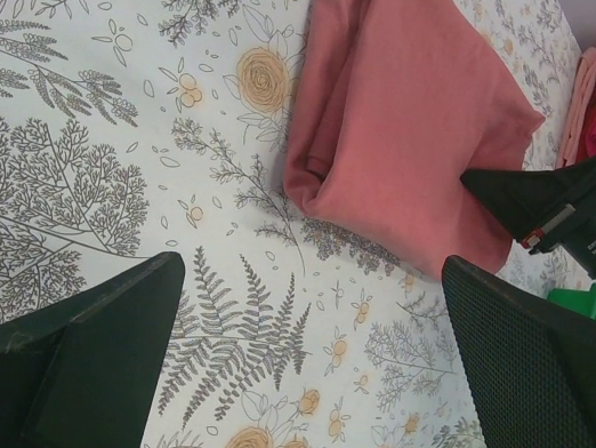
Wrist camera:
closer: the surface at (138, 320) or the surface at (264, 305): the surface at (138, 320)
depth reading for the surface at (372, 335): 360 millimeters
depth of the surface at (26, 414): 74 millimeters
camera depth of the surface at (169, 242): 243 millimeters
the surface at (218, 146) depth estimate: 258 millimeters
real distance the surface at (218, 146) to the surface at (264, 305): 103 millimeters
